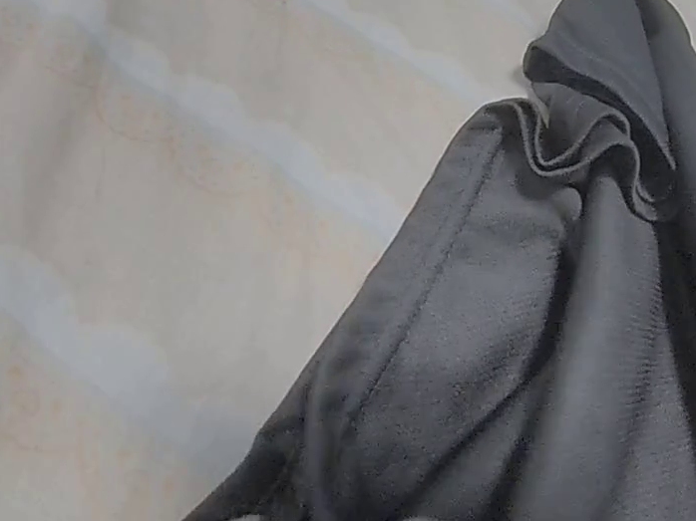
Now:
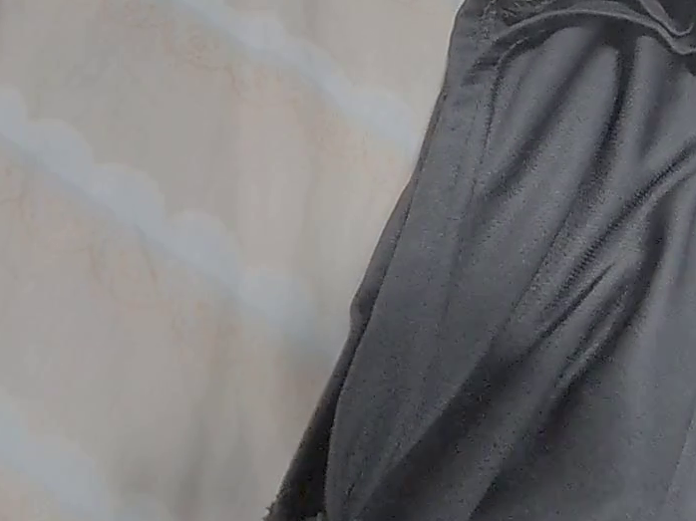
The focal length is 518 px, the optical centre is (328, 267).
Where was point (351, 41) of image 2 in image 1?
[90, 247]
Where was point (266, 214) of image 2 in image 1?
out of view
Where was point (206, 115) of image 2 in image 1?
out of view
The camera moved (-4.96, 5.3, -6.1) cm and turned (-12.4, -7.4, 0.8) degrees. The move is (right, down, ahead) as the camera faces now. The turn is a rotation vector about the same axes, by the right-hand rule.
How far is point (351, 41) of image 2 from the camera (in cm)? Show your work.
Same point in image 1: (90, 247)
Lens distortion: too large to triangulate
Estimated depth ≈ 17.9 cm
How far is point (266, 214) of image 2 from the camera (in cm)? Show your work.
Same point in image 1: out of view, so can't triangulate
Estimated depth ≈ 15.6 cm
